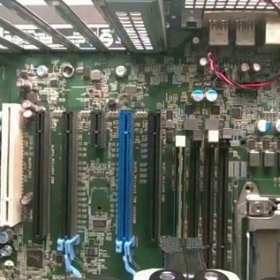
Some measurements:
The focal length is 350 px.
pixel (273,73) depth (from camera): 24.5 centimeters.
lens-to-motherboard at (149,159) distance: 25.3 centimeters.
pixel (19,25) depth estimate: 19.3 centimeters.
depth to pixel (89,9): 16.3 centimeters.
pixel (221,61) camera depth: 24.7 centimeters.
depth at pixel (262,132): 24.6 centimeters.
